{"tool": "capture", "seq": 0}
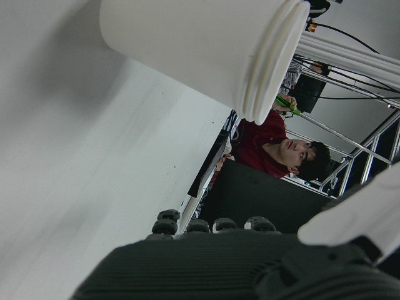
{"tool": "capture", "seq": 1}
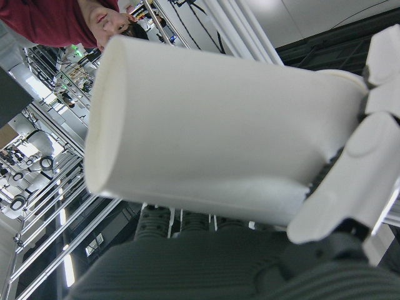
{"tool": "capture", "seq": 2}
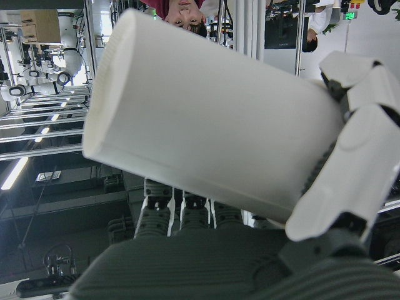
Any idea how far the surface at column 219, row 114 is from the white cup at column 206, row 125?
0.6 centimeters
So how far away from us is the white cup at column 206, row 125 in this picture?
11.2 centimeters
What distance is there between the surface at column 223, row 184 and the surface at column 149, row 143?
3.6 centimeters
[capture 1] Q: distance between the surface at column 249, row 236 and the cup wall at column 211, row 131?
4.4 centimeters
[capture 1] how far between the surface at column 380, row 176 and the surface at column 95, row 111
11.7 centimeters
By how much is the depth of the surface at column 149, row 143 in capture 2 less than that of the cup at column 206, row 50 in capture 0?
4.2 centimeters
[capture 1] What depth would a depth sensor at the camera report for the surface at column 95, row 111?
13.5 centimeters
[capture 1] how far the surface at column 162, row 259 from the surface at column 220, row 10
46.4 centimeters
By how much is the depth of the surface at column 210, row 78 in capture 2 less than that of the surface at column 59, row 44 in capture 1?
111.1 centimeters
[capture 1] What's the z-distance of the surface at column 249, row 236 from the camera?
11.4 centimeters
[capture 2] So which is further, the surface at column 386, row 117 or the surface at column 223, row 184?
the surface at column 223, row 184
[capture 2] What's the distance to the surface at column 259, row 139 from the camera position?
11.5 centimeters
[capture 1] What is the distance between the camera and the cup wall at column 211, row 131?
10.9 centimeters
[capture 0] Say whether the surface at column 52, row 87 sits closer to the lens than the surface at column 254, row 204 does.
yes
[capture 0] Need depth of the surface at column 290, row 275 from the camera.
7.8 centimeters
